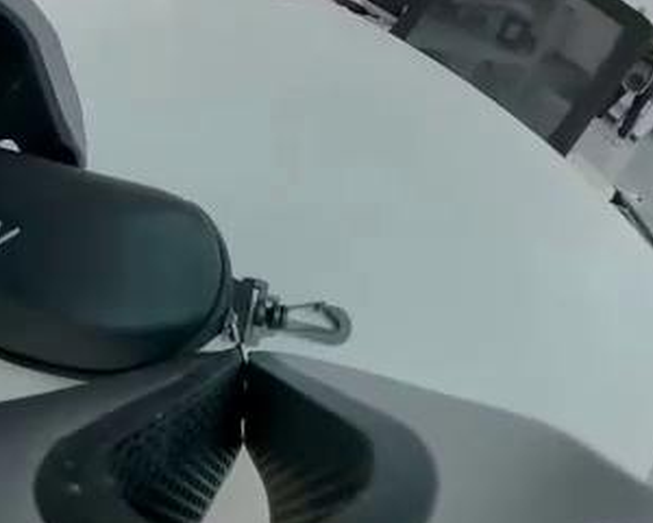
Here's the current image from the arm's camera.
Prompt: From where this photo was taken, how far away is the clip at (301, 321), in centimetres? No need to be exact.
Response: In this image, the depth of the clip at (301, 321) is roughly 16 centimetres.

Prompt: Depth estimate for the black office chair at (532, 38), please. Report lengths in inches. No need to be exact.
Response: The distance from the camera to the black office chair at (532, 38) is 21 inches.

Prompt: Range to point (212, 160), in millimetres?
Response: From where the picture was taken, point (212, 160) is about 194 millimetres away.

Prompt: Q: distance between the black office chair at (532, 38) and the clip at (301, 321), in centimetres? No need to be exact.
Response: The straight-line distance between the black office chair at (532, 38) and the clip at (301, 321) is 72 centimetres.

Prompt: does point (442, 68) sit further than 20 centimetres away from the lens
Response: yes

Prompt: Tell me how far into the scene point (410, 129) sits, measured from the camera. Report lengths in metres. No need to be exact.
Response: From where the picture was taken, point (410, 129) is about 0.28 metres away.

